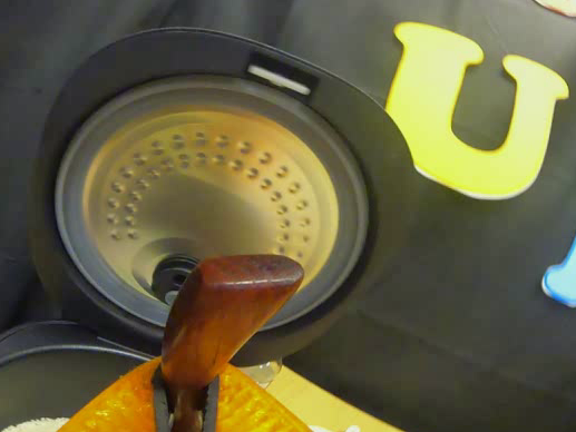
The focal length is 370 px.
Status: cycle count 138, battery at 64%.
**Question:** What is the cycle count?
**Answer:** The cycle count is 138.

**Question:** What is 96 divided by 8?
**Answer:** 96 divided by 8 is 12.

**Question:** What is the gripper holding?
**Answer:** The gripper is holding a reddish-brown wooden utensil.

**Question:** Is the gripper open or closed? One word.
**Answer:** Closed

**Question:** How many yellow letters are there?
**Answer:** One yellow letter

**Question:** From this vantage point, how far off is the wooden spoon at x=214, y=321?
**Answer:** Approx. 3.7 inches

